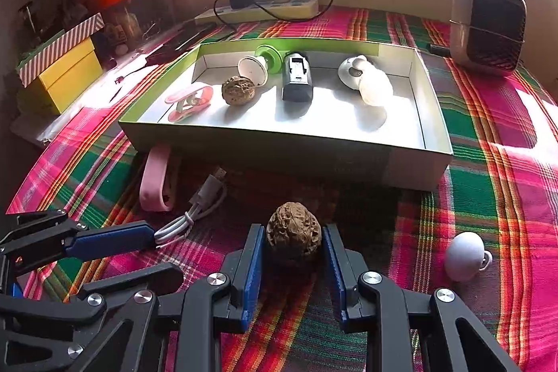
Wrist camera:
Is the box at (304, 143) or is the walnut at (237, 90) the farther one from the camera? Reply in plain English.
The walnut sits farther back.
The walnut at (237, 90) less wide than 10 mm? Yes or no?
no
